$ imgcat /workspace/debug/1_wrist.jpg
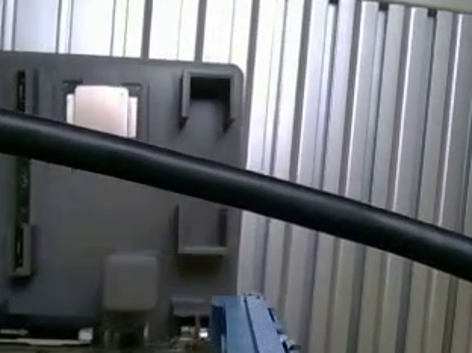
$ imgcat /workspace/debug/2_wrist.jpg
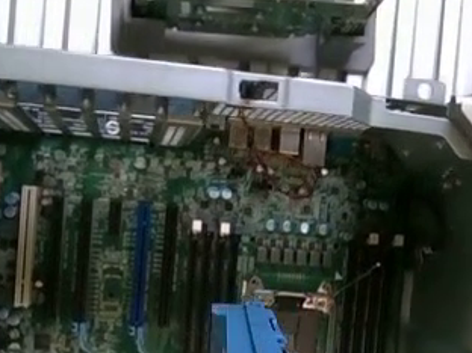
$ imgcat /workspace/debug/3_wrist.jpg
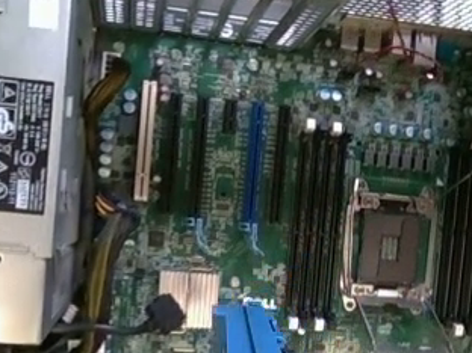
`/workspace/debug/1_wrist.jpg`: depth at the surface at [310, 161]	46.7 cm
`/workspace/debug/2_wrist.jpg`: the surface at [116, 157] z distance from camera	44.2 cm
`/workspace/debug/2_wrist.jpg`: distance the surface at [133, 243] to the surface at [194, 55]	15.3 cm
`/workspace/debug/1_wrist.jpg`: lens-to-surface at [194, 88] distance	43.6 cm
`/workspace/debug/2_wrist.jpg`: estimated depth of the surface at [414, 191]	46.5 cm
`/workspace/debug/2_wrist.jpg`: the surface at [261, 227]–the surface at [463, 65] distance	22.4 cm
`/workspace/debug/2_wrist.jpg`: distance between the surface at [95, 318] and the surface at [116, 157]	12.1 cm
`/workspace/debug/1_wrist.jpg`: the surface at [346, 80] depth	47.8 cm
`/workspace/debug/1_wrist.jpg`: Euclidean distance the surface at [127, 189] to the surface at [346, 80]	18.9 cm
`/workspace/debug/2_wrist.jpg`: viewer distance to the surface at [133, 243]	43.8 cm
